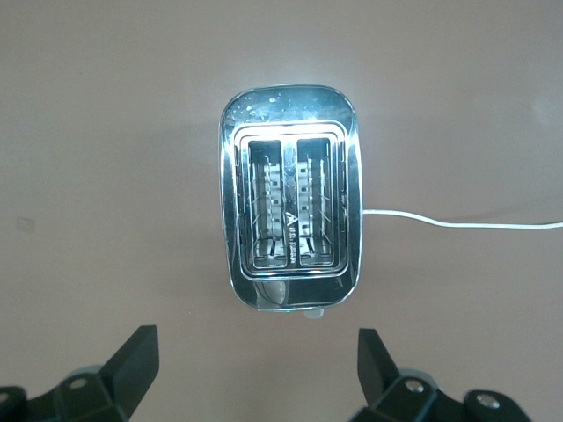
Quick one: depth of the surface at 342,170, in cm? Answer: 37.2 cm
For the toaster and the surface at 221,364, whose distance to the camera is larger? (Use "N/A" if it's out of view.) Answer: the surface at 221,364
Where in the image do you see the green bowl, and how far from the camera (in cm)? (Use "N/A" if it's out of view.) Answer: N/A
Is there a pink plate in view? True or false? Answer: false
